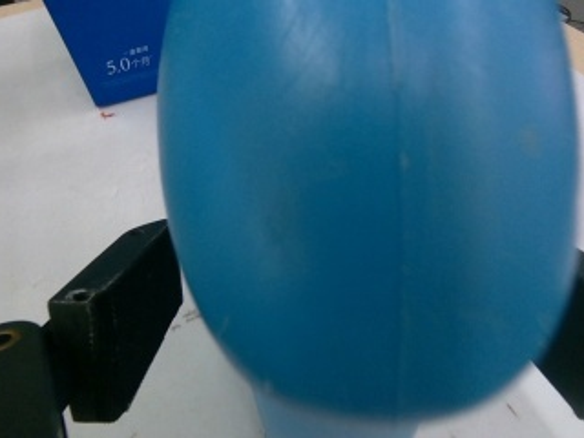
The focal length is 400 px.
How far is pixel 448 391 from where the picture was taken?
0.190 feet

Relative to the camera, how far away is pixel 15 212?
246 millimetres

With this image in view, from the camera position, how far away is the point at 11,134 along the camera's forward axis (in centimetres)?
29.3

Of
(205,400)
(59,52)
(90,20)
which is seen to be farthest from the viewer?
(59,52)

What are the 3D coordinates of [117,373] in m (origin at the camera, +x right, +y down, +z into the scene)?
(-0.031, 0.027, 0.070)

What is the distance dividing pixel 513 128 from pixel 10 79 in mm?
412

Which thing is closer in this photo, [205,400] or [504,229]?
[504,229]

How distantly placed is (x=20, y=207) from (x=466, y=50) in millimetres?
279

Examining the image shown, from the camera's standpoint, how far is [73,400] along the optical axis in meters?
0.069

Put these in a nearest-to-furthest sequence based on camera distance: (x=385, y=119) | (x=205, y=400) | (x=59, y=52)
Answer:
(x=385, y=119)
(x=205, y=400)
(x=59, y=52)

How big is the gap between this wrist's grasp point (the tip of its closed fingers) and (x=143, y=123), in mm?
231

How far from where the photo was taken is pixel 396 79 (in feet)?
0.146

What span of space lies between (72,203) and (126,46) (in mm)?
119

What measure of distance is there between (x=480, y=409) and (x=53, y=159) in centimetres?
29.4

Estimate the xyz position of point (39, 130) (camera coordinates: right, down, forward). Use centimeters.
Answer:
(-18.8, -6.6, 29.4)

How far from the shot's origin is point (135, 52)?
0.285 metres

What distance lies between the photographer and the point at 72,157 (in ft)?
0.899

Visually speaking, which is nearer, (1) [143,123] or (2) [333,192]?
(2) [333,192]

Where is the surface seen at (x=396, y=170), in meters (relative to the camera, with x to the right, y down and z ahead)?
(0.012, -0.006, 0.046)

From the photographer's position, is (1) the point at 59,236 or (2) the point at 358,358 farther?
(1) the point at 59,236

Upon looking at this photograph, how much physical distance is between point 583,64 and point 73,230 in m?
0.439

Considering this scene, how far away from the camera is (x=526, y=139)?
0.161 ft

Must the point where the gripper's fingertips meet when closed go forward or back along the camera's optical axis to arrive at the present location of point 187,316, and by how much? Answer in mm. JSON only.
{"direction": "forward", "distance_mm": 86}

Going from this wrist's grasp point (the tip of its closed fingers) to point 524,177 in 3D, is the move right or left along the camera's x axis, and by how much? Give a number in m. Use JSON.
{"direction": "right", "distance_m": 0.020}

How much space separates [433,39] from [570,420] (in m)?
0.186

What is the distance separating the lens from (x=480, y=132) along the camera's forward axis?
0.046 meters

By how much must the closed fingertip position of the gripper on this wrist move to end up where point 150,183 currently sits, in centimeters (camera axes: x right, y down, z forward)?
(-10.0, -2.9, 14.4)
